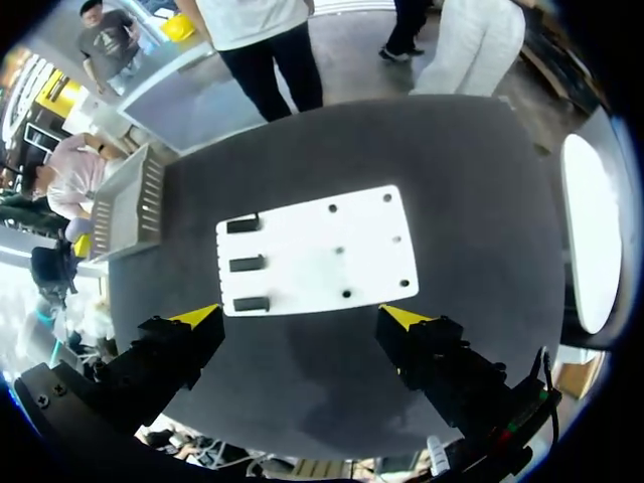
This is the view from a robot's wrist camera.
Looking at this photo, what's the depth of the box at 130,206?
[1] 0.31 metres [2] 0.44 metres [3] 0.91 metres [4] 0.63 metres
2

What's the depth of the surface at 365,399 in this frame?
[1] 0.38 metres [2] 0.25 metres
2

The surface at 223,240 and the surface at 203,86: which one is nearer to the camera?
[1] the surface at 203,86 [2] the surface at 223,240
2

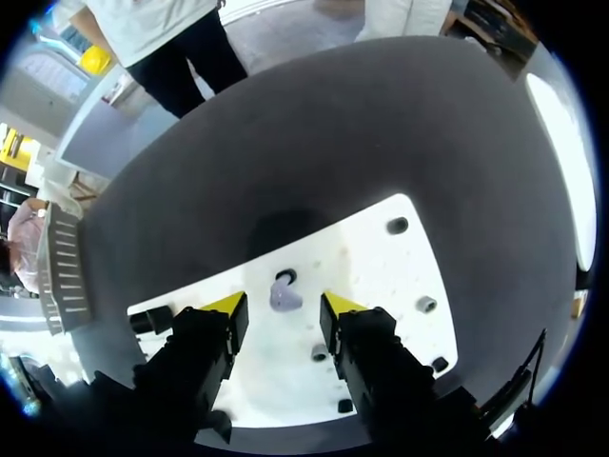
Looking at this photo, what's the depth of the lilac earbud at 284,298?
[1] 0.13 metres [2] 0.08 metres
1

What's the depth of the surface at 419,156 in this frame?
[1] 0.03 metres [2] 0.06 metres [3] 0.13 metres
3

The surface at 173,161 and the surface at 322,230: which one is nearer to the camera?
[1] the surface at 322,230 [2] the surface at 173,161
1

